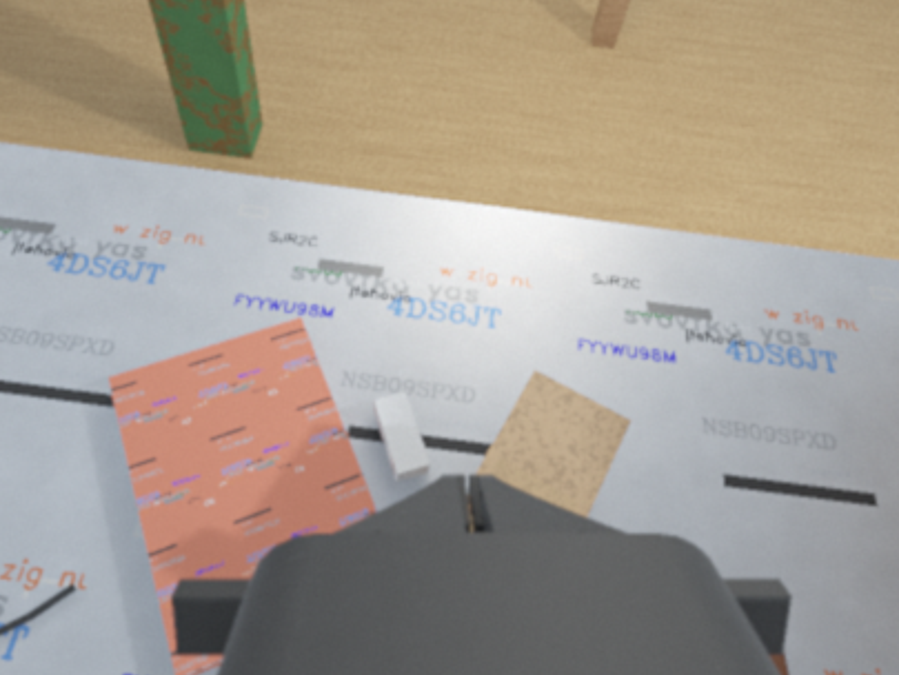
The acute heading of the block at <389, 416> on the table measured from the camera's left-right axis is 71°.
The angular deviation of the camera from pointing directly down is 31°.
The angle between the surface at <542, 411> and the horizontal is 0°.
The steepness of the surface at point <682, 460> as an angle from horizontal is 0°.
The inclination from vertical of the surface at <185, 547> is 90°.
